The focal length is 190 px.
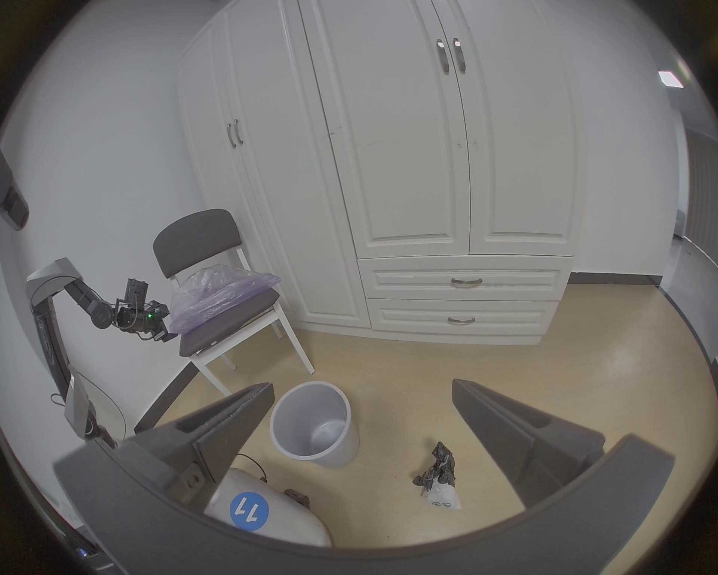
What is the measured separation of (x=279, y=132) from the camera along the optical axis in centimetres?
53.6

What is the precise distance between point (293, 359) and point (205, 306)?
0.546 m

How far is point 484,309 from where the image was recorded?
669mm

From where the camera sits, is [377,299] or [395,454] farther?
[377,299]

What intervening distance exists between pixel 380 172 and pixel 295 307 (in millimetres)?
786

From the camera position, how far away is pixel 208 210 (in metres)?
0.689

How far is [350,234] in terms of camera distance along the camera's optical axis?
0.685 meters

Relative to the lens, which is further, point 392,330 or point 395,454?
point 392,330

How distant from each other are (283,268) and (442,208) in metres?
0.722

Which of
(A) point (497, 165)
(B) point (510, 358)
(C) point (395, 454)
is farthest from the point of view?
(B) point (510, 358)

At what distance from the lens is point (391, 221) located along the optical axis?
2.005 ft

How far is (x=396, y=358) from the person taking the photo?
33.18 inches

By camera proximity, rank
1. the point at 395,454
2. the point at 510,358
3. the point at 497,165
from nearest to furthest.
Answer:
the point at 497,165
the point at 395,454
the point at 510,358

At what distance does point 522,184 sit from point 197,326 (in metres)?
1.107

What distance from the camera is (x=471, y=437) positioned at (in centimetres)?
48.1

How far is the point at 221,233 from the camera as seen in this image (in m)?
0.743

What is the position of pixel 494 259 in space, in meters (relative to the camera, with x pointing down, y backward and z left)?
(-0.093, -0.558, -0.450)

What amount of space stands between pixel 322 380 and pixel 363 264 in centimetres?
54.0

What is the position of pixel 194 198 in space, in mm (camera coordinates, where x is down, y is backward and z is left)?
(-476, -775, 870)

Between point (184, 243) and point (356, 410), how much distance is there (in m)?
0.980

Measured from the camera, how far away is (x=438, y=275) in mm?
661

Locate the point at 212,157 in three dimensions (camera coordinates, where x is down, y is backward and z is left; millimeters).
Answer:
(-603, -651, 672)

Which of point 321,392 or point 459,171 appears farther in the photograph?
point 321,392
